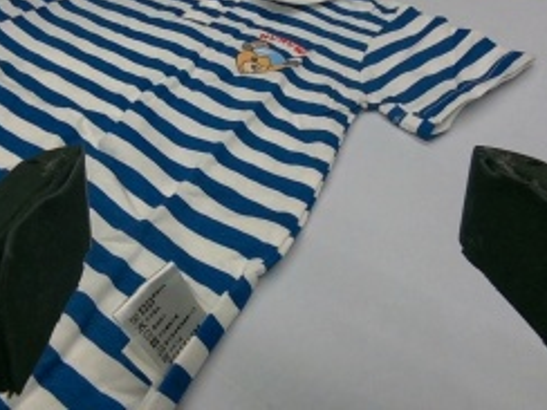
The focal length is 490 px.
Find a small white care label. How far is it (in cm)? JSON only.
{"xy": [162, 317], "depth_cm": 15.2}
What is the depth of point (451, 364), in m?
0.158
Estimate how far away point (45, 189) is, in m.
0.077
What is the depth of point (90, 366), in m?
0.155
